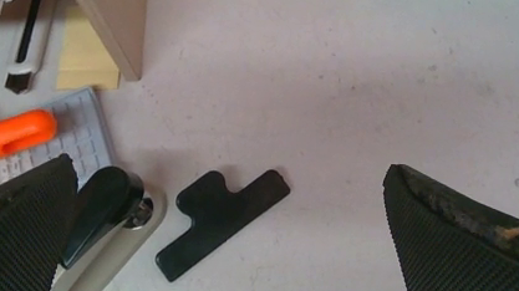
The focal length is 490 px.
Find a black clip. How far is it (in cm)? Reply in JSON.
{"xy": [218, 219], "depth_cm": 32.6}
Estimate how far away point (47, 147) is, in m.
0.354
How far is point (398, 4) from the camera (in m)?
0.398
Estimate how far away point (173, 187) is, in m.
0.348
